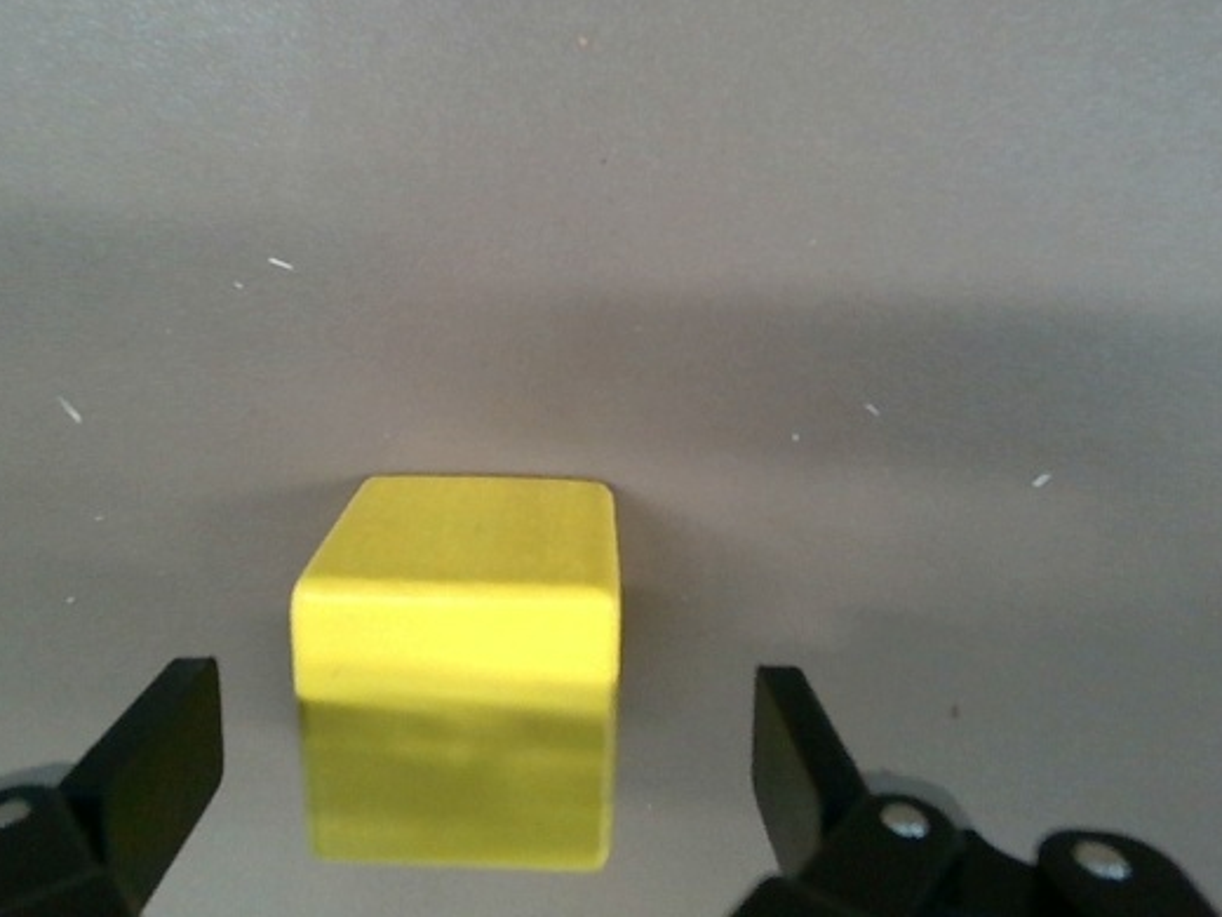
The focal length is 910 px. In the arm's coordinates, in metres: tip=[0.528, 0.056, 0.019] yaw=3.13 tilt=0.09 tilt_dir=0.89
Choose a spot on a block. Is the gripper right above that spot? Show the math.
Block: at (459, 671)
Where the gripper would land: (495, 687)
Gap right in the image: about -0.003 m
Gap up in the image: about 0.016 m
Image right, in the arm's axes = (cos(yaw), sin(yaw)) = (cos(3.13), sin(3.13)) = (-1.000, 0.012)
Image up, in the arm's axes = (-sin(yaw), cos(yaw)) = (-0.012, -1.000)
Move = gap right * image right + gap up * image up = -0.003 * (-1.000, 0.012) + 0.016 * (-0.012, -1.000) = (0.003, -0.016) m
Target = tip + move = (0.528, 0.056) + (0.003, -0.016) = (0.531, 0.040) m
Length of the move = sqrt(0.003^2 + (-0.016)^2) = 0.016 m
Lined up (within 0.02 m)? 0.016 < 0.02, so yes
